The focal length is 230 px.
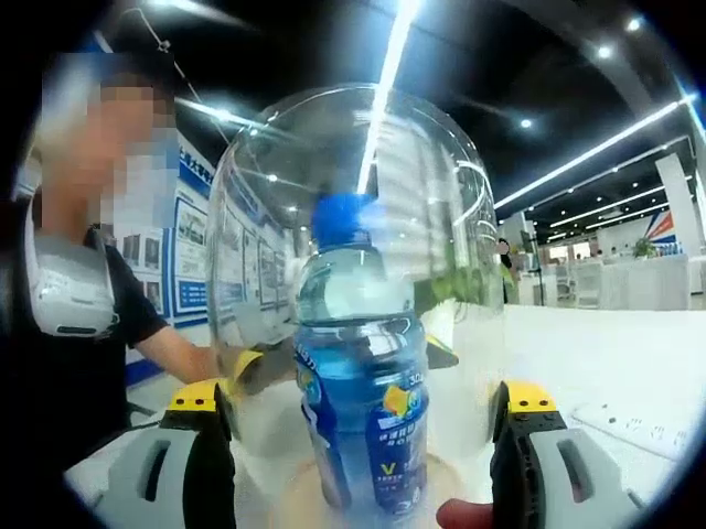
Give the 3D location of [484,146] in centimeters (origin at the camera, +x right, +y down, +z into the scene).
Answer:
(173.7, -178.2, 263.6)

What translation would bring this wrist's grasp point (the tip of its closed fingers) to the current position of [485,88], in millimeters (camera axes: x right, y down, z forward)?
(1316, -2021, 1532)

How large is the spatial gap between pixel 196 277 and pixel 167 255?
0.523 m

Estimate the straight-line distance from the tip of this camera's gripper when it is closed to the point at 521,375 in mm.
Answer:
332

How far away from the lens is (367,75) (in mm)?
1645

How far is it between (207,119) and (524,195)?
17.181 ft

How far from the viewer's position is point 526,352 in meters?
0.394

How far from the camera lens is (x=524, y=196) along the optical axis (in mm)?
3654

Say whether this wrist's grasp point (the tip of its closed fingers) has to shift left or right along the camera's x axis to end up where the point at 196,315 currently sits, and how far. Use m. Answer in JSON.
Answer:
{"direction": "left", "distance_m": 1.669}

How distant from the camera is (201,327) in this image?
1940mm

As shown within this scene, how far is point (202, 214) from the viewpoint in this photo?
6.875ft

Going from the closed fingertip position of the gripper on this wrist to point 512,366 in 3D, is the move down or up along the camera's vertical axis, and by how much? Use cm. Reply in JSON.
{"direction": "down", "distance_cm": 12.3}

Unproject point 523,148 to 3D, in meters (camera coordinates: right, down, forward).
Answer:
(2.344, -1.796, 2.446)

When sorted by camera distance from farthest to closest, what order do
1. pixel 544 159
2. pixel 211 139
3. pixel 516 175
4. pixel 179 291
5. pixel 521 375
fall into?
pixel 516 175 → pixel 544 159 → pixel 211 139 → pixel 179 291 → pixel 521 375

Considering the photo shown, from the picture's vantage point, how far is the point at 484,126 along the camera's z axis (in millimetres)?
2254

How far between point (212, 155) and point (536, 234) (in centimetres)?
630.3

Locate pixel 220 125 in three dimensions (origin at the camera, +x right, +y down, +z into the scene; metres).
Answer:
(-1.609, -1.660, 1.892)

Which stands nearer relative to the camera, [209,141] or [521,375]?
[521,375]

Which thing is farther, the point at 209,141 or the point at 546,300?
the point at 546,300

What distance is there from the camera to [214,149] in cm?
221.4

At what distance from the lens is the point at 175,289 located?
159.1 centimetres

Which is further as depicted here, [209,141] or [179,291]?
[209,141]

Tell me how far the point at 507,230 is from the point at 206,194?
16.946 feet

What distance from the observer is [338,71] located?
159.0 centimetres

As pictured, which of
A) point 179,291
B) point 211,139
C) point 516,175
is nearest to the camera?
point 179,291

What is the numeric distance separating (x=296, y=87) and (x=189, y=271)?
2129mm

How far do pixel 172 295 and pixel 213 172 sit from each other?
163.0cm
